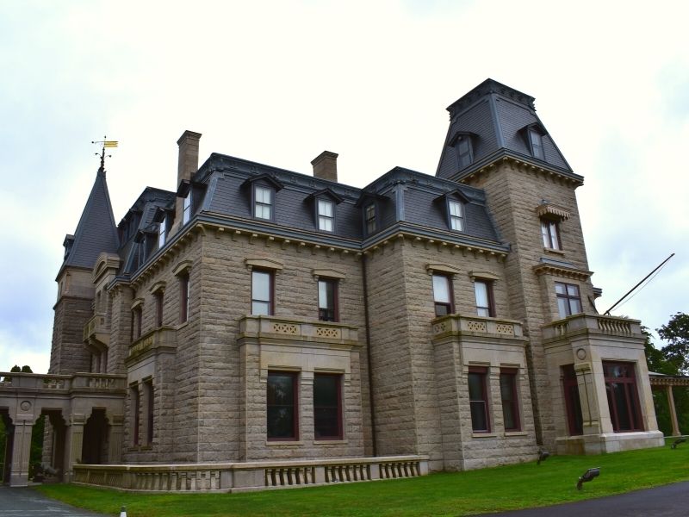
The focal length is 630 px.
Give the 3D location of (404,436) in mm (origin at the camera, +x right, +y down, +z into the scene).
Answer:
(2356, 6999, 24812)

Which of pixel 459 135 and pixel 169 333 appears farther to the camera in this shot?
pixel 459 135

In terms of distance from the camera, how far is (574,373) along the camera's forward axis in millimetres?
26938

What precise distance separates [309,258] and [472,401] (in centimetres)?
895

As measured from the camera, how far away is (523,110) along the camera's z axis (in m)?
34.6

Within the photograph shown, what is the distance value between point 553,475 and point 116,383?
2058 cm

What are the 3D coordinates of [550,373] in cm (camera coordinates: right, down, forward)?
(904, 504, 2764)

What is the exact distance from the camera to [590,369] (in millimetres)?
25750

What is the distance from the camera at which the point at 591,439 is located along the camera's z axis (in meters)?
25.1

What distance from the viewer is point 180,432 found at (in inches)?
928

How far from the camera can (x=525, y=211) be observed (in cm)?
3036

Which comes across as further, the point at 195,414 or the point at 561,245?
the point at 561,245

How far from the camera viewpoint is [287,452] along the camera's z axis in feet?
75.6

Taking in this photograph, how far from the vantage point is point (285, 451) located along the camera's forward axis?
2305 centimetres

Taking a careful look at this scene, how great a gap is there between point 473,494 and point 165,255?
670 inches

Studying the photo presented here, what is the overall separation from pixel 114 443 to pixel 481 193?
21.2 m

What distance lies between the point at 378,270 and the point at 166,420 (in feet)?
35.1

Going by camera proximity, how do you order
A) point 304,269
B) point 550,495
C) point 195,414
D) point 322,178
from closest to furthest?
point 550,495 → point 195,414 → point 304,269 → point 322,178

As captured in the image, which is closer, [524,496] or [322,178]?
[524,496]

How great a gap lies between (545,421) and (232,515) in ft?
58.6

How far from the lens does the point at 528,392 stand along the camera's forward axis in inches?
1045

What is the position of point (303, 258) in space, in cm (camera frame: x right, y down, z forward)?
(-174, 2, 2688)

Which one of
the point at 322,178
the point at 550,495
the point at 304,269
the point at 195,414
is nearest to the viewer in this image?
the point at 550,495
